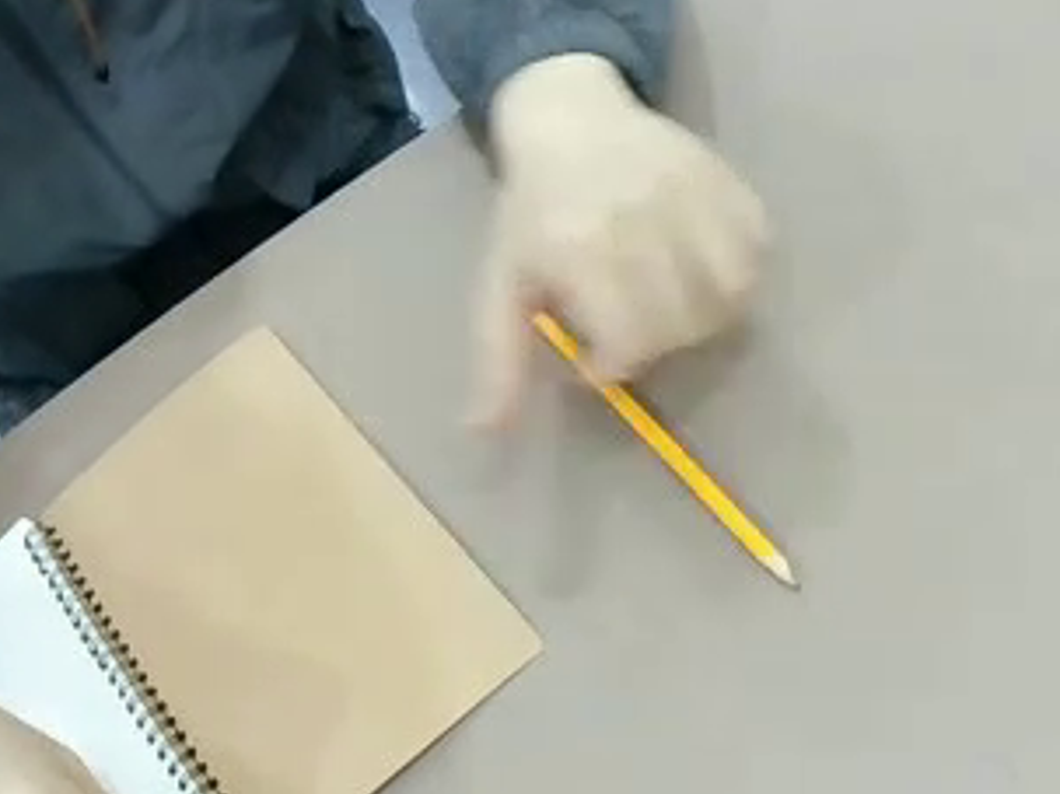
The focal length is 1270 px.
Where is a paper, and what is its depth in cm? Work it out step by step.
Pixel: (309, 617)
Opposite edges: (160, 690), (402, 484)
Size in pixels = √((402 − 160)² + (690 − 484)²) = 318 px
Actual size ≈ 13.2 cm
Distance from the camera = focal length × actual size ÷ size in pixels = 1270 × 13.2 ÷ 318 = 52.7 cm
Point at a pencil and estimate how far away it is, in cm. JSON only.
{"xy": [736, 519], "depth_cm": 47.2}
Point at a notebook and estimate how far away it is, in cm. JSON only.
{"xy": [239, 617], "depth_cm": 50.7}
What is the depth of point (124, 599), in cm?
52.1
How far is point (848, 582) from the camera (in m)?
0.46
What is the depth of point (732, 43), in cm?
56.0
